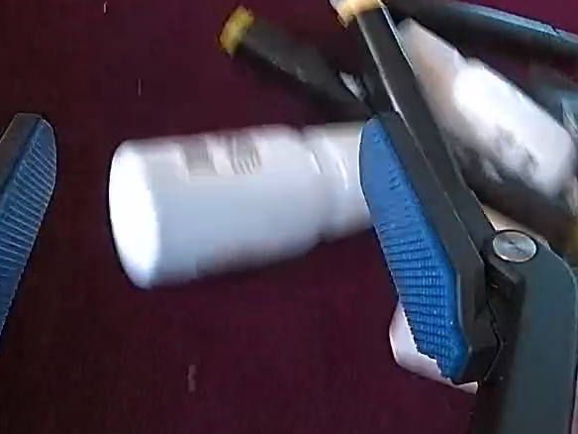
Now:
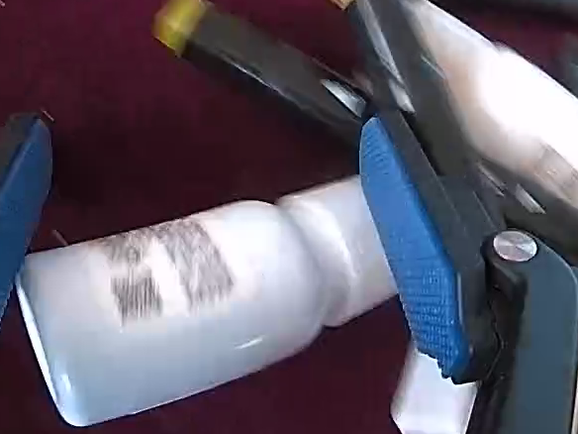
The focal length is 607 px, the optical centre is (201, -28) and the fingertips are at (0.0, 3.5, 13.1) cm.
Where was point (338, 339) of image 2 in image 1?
[332, 255]
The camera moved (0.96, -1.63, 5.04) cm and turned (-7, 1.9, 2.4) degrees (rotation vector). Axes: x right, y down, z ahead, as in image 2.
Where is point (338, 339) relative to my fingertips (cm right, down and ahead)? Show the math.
In image 1: (332, 255)
Lens distortion: too large to triangulate
Estimated depth ≈ 11.6 cm
Right of the camera ≈ 3.1 cm
Down from the camera ≈ 8.2 cm
From the fingertips = (right, down, depth) − fingertips = (3.1, 8.2, 11.6) − (0.0, 3.5, 13.1) = (3.1, 4.7, -1.5) cm
Would the fingertips close on that exact spot? no
